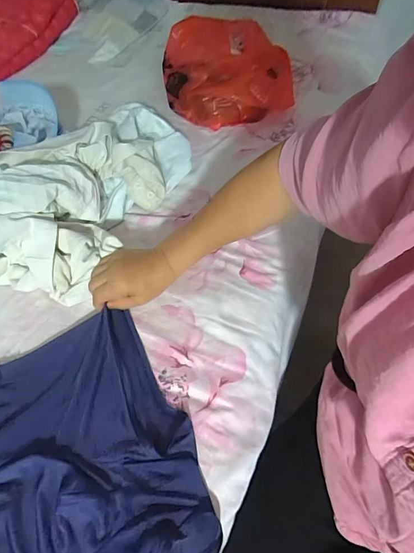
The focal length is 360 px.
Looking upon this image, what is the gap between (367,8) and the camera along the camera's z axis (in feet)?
3.380

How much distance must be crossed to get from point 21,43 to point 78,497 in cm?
110.7

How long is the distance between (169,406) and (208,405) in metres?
0.045

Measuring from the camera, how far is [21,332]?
49.6cm

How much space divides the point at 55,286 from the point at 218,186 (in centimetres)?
32.9

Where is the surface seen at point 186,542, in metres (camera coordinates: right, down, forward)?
(-0.019, 0.246, 0.335)

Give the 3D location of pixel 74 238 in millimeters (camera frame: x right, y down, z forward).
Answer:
(-186, -53, 495)

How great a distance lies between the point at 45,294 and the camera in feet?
1.735

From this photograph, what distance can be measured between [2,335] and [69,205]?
206 mm

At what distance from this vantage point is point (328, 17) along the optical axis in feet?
3.345

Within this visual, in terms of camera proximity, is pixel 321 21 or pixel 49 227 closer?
pixel 49 227

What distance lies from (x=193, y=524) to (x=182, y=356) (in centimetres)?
17.6

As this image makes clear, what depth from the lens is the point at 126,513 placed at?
1.153ft

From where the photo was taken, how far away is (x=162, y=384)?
17.18 inches

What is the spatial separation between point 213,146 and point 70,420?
555mm

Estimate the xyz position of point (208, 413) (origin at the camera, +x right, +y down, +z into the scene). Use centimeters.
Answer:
(0.1, 15.8, 41.6)

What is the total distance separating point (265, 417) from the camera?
0.454 meters

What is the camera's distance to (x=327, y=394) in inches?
16.36

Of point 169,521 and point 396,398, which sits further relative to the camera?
point 169,521

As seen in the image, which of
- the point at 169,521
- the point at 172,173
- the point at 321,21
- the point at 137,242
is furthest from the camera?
the point at 321,21

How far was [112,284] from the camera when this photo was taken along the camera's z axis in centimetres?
45.7

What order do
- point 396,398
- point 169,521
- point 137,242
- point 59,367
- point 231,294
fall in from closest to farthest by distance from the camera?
point 396,398 → point 169,521 → point 59,367 → point 231,294 → point 137,242

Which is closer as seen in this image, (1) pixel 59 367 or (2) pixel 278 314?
(1) pixel 59 367
